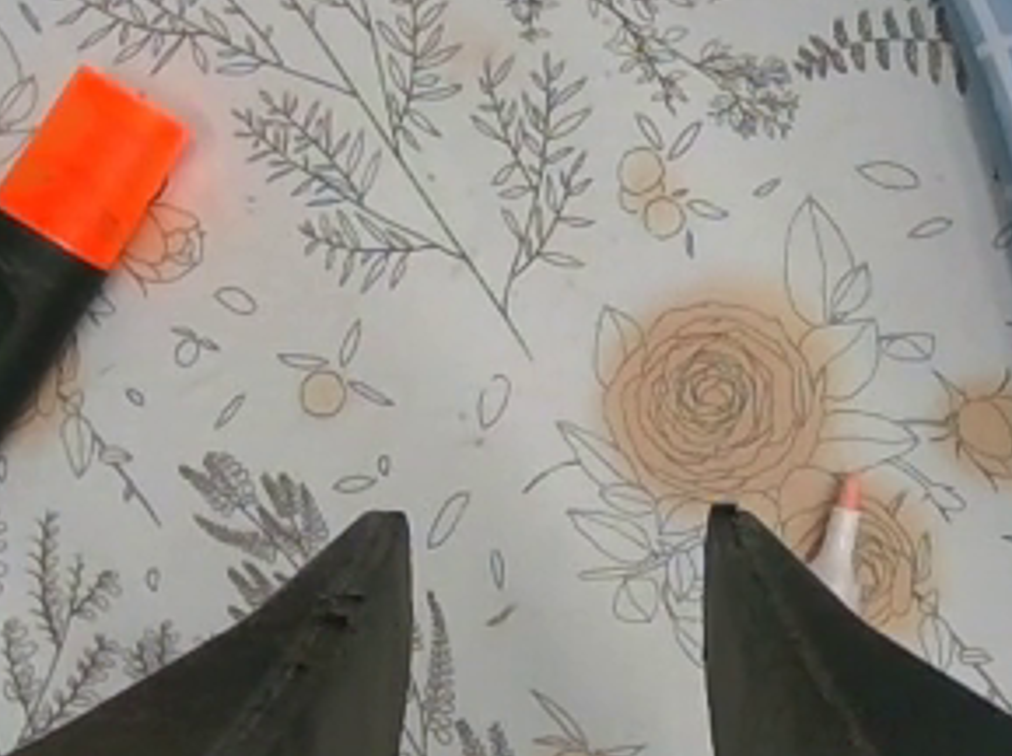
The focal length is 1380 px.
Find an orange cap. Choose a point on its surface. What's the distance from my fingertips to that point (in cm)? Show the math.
Where the fingertips would meet: pixel (555, 546), depth: about 14.9 cm
Orange cap: pixel (96, 162), depth: about 26.2 cm
Ahead = object depth - fingertip depth = 26.2 - 14.9 = 11.3 cm
Right of the fingertips: about -8.9 cm
Down from the fingertips: about -5.8 cm
Total distance = sqrt(ahead^2 + right^2 + down^2) = sqrt(11.3^2 + (-8.9)^2 + (-5.8)^2) = 15.5 cm
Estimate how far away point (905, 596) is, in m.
0.266
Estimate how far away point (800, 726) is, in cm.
9.0
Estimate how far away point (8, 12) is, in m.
0.279
